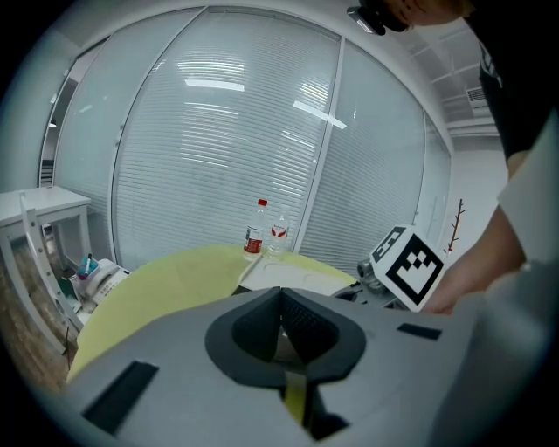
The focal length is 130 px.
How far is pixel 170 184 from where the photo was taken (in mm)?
527

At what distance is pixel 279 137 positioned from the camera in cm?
57.9

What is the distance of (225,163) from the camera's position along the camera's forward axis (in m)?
0.563

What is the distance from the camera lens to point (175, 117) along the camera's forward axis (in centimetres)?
44.4

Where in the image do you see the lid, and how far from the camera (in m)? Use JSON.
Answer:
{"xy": [293, 274], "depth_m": 0.319}

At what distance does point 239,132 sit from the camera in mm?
538

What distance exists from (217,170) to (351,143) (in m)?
0.758

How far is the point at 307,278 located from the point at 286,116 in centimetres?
72.2

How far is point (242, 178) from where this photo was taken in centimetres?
59.5

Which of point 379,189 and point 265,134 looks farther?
point 379,189

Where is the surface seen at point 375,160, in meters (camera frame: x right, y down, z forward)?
(0.629, -0.417, 0.706)

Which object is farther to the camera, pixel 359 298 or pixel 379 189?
pixel 379 189

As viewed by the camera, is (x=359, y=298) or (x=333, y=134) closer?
(x=359, y=298)

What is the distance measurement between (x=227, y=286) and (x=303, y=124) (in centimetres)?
77.7

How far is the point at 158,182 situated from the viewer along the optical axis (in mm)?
508

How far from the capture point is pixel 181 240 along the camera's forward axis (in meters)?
0.602

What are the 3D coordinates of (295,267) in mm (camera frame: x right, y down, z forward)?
(46, 124, 357)

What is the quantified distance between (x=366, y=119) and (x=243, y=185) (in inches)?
35.12
